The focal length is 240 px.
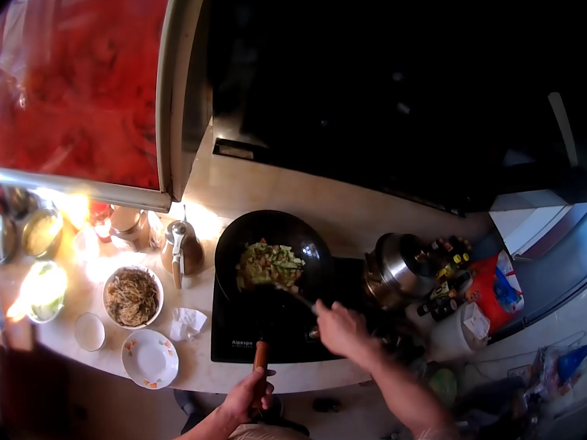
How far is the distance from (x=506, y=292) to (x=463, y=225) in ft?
1.231

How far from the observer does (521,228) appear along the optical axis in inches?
17.26

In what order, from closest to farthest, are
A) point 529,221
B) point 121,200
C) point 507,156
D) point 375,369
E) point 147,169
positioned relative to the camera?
point 147,169, point 121,200, point 375,369, point 529,221, point 507,156

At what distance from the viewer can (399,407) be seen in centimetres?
28.2

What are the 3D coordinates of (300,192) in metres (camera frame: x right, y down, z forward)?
(0.022, -0.084, 0.716)

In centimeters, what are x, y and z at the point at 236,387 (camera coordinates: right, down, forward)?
(-11.1, 32.3, 36.2)

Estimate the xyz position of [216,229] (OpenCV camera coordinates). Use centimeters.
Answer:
(-26.6, 3.2, 78.7)

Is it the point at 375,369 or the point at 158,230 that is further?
the point at 158,230

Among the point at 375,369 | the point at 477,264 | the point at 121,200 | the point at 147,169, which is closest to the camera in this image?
the point at 147,169

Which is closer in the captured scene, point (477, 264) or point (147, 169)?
point (147, 169)

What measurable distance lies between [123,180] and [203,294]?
53.1 cm

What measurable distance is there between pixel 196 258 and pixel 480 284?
997 mm

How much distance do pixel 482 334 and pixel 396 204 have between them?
60.5cm

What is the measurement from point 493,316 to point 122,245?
4.267 ft

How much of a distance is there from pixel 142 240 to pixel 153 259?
7.8 cm

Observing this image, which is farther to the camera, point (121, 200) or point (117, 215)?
point (117, 215)

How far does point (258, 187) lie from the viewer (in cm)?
68.3

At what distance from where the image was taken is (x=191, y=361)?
0.528m

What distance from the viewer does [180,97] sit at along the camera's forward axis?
0.158 metres

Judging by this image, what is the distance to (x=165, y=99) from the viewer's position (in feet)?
0.470

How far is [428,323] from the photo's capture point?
76.3cm

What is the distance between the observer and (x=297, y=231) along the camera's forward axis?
2.127 ft

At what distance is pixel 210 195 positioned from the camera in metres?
0.709
